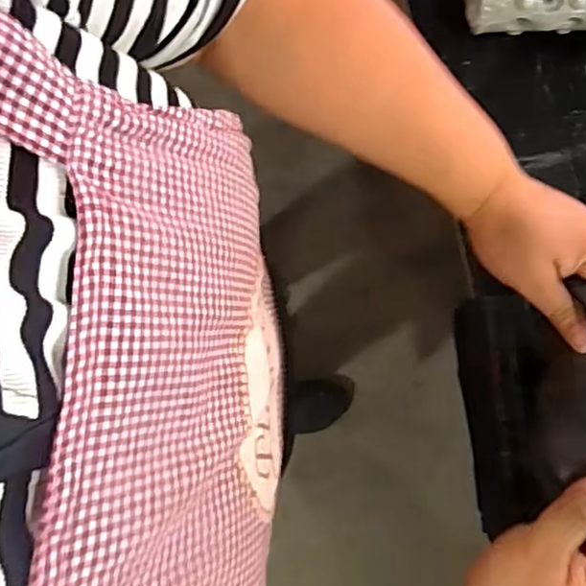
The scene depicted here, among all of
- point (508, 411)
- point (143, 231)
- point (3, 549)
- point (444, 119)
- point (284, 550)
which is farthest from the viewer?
point (284, 550)

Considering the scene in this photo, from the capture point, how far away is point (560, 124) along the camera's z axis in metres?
0.501

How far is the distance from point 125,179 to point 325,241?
117.9 cm

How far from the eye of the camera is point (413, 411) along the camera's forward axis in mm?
1344

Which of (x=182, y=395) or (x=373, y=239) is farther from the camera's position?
(x=373, y=239)

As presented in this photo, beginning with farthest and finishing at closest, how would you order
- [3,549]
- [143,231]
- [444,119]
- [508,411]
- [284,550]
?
[284,550]
[508,411]
[444,119]
[143,231]
[3,549]

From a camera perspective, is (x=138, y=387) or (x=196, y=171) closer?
(x=138, y=387)

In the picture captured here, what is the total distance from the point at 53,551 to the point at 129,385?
0.169ft

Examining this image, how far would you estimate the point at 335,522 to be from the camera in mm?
1320

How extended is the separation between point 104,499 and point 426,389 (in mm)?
1167

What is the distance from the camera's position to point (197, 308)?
269mm

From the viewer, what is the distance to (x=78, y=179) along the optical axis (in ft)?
0.729

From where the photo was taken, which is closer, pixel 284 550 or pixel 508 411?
pixel 508 411

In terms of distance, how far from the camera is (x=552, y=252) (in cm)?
36.3

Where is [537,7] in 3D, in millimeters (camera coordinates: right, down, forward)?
(199, -232, 452)

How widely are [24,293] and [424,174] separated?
24.1 cm

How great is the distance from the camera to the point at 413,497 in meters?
1.284

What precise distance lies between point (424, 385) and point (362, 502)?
25.1 cm

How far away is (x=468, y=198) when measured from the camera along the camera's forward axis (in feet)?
1.224

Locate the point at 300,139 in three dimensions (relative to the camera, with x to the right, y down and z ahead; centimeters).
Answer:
(2.2, -37.2, 147.4)

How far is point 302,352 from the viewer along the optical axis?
1.366 meters

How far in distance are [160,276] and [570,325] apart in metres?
0.248

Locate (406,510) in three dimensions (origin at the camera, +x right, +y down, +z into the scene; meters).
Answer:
(0.230, 0.406, 1.288)
